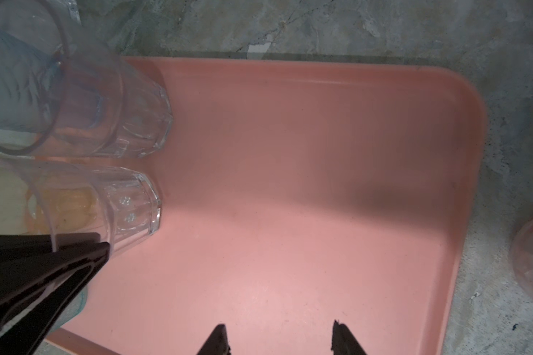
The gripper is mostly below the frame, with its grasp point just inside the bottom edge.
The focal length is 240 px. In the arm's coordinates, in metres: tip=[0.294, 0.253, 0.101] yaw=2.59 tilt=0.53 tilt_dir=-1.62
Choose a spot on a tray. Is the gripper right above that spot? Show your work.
Tray: at (313, 170)
Going straight down, the gripper lands at: (308, 269)
Offset right in the picture ≈ 0.004 m
Offset up in the picture ≈ 0.070 m
Picture right, in the arm's axes = (cos(yaw), sin(yaw)) = (cos(2.59), sin(2.59)) = (-0.852, 0.524)
Picture up, in the arm's axes = (-sin(yaw), cos(yaw)) = (-0.524, -0.852)
Move = offset right * picture right + offset up * picture up = 0.004 * (-0.852, 0.524) + 0.070 * (-0.524, -0.852) = (-0.040, -0.058) m
New position = tip + move = (0.294, 0.253) + (-0.040, -0.058) = (0.254, 0.195) m
Distance to move = sqrt((-0.040)^2 + (-0.058)^2) = 0.070 m
Lined up (within 0.02 m)? 0.070 >= 0.02, so no
